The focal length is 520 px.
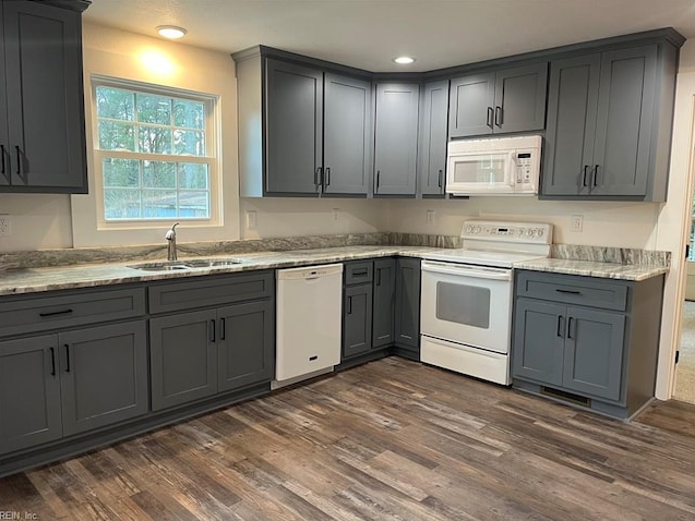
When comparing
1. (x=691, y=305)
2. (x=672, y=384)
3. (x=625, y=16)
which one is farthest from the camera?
(x=691, y=305)

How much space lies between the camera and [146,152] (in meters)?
3.42

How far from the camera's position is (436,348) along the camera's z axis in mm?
4012

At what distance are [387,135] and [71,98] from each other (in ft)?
8.03

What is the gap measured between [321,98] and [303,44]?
54 centimetres

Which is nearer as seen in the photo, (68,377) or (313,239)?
(68,377)

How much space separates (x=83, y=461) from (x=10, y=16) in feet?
7.16

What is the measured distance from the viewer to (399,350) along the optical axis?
4.37 metres

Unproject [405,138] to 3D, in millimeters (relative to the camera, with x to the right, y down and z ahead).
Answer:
(488, -1026, 4348)

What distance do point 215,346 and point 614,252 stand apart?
276cm

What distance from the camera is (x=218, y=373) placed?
10.3 feet

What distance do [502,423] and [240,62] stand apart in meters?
3.01

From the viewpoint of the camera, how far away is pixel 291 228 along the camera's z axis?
13.9ft

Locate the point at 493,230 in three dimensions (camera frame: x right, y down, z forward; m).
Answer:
(1.18, -0.24, 4.17)

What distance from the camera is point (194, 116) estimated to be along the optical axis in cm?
369

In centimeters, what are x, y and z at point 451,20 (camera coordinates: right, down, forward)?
(59, -138, 295)

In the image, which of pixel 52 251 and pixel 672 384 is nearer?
pixel 52 251

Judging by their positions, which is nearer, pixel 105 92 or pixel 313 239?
pixel 105 92

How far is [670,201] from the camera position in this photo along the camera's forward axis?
10.9 ft

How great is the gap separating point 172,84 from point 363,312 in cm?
213

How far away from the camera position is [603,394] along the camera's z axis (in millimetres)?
3160

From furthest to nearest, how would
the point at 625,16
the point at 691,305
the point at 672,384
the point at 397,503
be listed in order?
the point at 691,305
the point at 672,384
the point at 625,16
the point at 397,503

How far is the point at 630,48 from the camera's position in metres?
3.21
